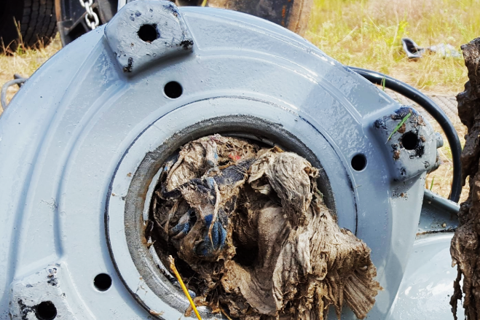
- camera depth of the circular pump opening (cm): 80.6
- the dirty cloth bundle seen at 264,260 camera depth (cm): 84.0
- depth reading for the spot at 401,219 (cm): 87.5
